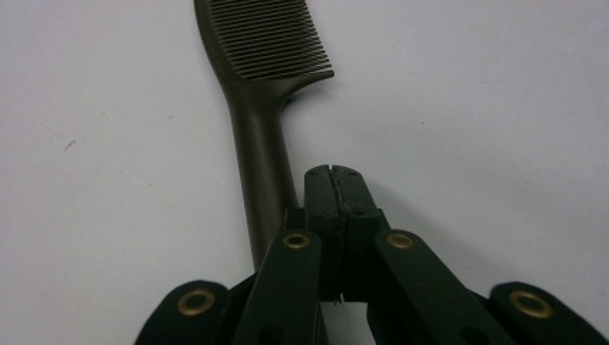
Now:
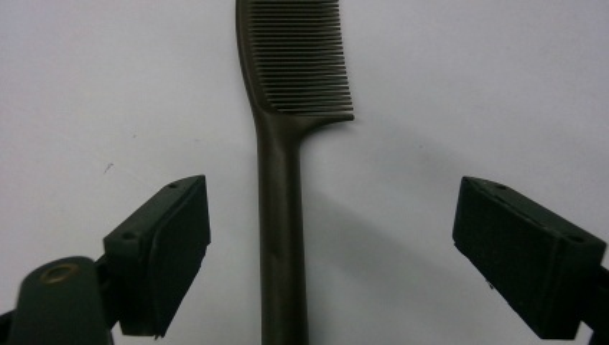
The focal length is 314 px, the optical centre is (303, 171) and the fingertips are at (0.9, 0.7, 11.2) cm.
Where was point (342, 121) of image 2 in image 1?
[322, 80]
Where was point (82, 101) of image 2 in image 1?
[53, 78]
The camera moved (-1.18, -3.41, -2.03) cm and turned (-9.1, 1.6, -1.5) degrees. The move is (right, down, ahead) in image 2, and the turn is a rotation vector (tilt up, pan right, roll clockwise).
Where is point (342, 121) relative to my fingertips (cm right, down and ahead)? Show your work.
Match in image 1: (322, 80)
Lens distortion: small
Without the rotation = (322, 80) rotated by (9.1, -1.6, 1.5) degrees = (317, 23)
Shift in y = 23 - 121 = -98 px
Pixels from centre = 23 - 171 = -148 px
Depth = (focal length * move down - pixels from centre * move ahead) / shift = (314 * (-3.41) - (-148) * (-2.03)) / (-98) = (-1070.74 - 300.44) / (-98) = -1371.18 / (-98) = 14.0 cm
Right of the camera = (x - centre x) * depth / focal length = (342 - 303) * 14.0 / 314 = 1.7 cm
Down from the camera = (y - centre y) * depth / focal length = (121 - 171) * 14.0 / 314 = -2.2 cm
From the fingertips = (right, down, depth) - fingertips = (1.7, -2.2, 14.0) - (0.9, 0.7, 11.2) = (0.8, -2.9, 2.8) cm
Is that point where the fingertips would close? no
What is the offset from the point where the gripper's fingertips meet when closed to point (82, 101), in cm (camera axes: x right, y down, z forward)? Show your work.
Match in image 1: (53, 78)
Lens distortion: small
Without the rotation = (53, 78) rotated by (9.1, -1.6, 1.5) degrees = (24, 10)
Shift in y = 10 - 101 = -91 px
Pixels from centre = 10 - 171 = -161 px
Depth = (focal length * move down - pixels from centre * move ahead) / shift = (314 * (-3.41) - (-161) * (-2.03)) / (-91) = (-1070.74 - 326.83) / (-91) = -1397.57 / (-91) = 15.4 cm
Right of the camera ~ -11.0 cm
Down from the camera ~ -3.5 cm
From the fingertips = (right, down, depth) - fingertips = (-11.0, -3.5, 15.4) - (0.9, 0.7, 11.2) = (-11.9, -4.2, 4.2) cm
Is that point where the fingertips would close? no
